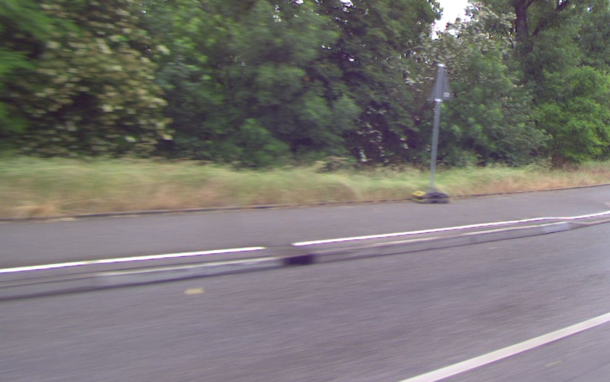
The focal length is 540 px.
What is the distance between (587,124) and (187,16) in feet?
62.1

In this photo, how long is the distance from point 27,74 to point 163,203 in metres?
4.76

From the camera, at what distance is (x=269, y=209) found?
942 centimetres

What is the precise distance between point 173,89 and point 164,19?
6.36ft

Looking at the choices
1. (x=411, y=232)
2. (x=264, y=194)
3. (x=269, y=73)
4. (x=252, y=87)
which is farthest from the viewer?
(x=252, y=87)

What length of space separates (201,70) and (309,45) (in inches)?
120

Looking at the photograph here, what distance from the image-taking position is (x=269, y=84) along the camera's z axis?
45.6 ft

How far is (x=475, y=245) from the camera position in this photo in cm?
826

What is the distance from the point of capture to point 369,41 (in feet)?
51.8

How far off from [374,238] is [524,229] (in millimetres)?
3378

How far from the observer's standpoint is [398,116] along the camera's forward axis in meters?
17.4

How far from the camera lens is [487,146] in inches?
713

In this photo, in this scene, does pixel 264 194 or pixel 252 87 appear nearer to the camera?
pixel 264 194

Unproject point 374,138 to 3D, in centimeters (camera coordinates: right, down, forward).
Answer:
(239, -171, 1820)

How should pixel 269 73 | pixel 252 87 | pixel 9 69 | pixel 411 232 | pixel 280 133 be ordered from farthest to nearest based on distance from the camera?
pixel 280 133, pixel 252 87, pixel 269 73, pixel 9 69, pixel 411 232

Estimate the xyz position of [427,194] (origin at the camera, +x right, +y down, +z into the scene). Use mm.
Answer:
(2683, 84, 11582)

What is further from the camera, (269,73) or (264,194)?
(269,73)

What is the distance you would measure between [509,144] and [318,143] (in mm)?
7895

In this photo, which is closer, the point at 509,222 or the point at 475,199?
the point at 509,222

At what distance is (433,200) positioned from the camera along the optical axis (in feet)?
37.7

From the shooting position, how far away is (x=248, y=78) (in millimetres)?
15055

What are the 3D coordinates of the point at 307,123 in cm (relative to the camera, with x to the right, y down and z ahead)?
(9, -180, 1503)

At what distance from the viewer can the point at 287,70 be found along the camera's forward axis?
44.0 ft
